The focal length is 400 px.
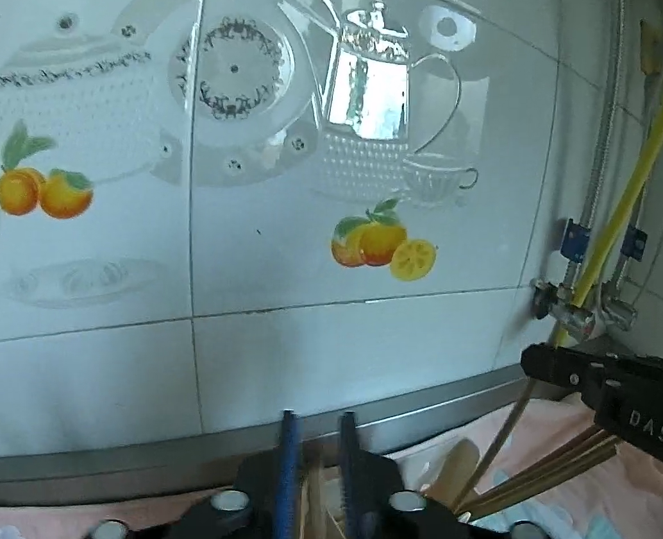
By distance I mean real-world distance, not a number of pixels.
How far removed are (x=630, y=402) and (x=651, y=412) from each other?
0.035 ft

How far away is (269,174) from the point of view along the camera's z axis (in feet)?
0.806

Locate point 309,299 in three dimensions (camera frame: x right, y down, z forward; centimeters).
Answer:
(-1.6, 2.2, 29.1)

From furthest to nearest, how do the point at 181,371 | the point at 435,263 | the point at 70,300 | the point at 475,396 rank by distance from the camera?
the point at 475,396 → the point at 435,263 → the point at 181,371 → the point at 70,300

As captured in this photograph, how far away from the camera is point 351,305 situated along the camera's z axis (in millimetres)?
309

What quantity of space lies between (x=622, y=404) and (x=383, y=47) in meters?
0.253

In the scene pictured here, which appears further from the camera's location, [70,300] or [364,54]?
[364,54]

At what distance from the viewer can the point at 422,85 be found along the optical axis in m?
0.267

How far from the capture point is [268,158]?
242 millimetres

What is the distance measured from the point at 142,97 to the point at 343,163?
0.138 metres

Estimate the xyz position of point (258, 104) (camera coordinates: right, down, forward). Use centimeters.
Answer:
(-4.4, -10.3, 22.6)

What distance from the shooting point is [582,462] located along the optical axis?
8.30 inches

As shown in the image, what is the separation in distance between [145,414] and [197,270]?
0.403 ft

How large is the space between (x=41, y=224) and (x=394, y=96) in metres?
0.245

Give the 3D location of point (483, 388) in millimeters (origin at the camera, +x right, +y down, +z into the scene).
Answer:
(170, 128, 403)

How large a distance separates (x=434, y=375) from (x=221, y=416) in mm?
218

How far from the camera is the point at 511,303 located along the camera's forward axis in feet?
1.319

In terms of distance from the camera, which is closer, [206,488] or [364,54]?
[364,54]

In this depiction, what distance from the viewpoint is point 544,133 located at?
13.21 inches

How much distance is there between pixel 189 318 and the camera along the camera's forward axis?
0.256 meters

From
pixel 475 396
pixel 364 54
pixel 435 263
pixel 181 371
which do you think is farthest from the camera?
pixel 475 396

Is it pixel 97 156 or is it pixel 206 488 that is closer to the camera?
pixel 97 156

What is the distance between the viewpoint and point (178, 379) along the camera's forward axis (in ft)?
0.875
